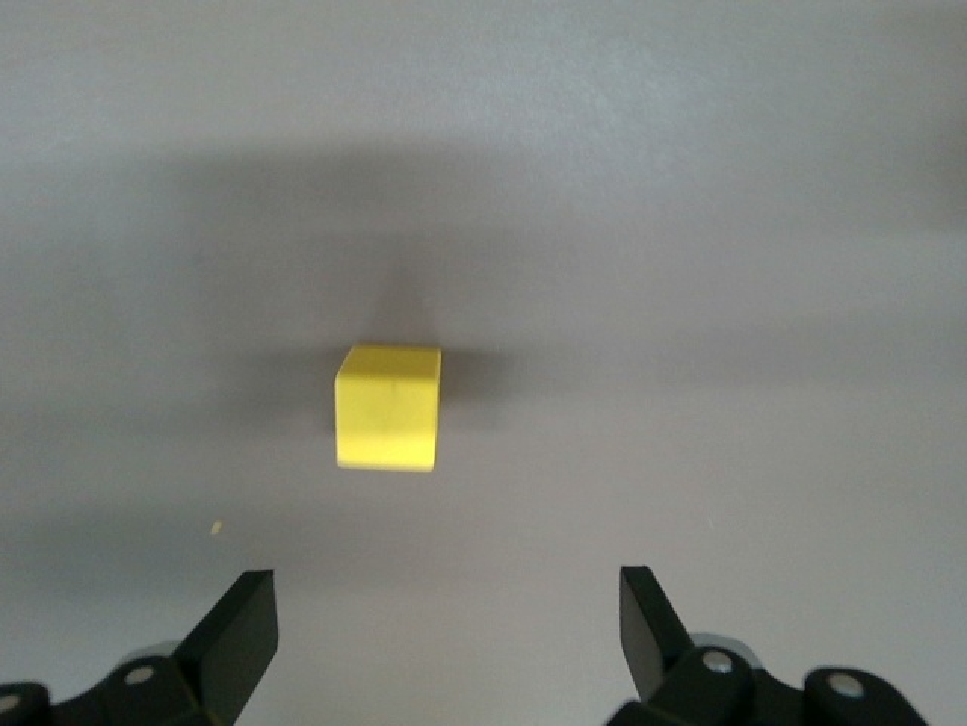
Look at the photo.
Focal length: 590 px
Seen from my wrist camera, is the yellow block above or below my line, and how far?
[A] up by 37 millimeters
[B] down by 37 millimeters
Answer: [A] up by 37 millimeters
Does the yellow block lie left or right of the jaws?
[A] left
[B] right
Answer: [A] left
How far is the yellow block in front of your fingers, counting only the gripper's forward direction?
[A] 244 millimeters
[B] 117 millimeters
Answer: [B] 117 millimeters
